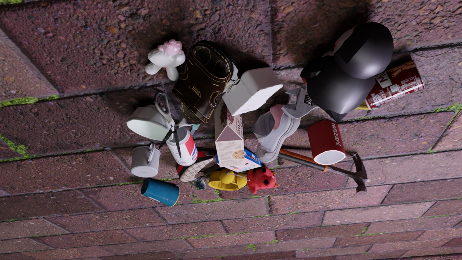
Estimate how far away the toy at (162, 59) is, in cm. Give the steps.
Edge pixels: (180, 41), (170, 79)
Physical span ≈ 8.0 cm
Apparent span = √((180 - 170)² + (79 - 41)²) = 39 px
Focal length ≈ 330 px
Distance = focal length × physical span / apparent span = 330 × 8.0 / 39 = 67.7 cm
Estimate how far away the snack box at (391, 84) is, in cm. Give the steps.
Edge pixels: (364, 102), (422, 79)
Physical span ≈ 13.8 cm
Apparent span = √((422 - 364)² + (102 - 79)²) = 62 px
Distance = focal length × physical span / apparent span = 330 × 13.8 / 62 = 73.5 cm
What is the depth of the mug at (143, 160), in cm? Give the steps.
Edge pixels: (152, 142), (152, 177)
Physical span ≈ 10.3 cm
Apparent span = 177 - 142 = 35 px
Distance = focal length × physical span / apparent span = 330 × 10.3 / 35 = 97.1 cm
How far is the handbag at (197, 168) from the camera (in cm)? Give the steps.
Edge pixels: (176, 171), (216, 153)
Physical span ≈ 13.8 cm
Apparent span = √((216 - 176)² + (171 - 153)²) = 44 px
Distance = focal length × physical span / apparent span = 330 × 13.8 / 44 = 103.5 cm
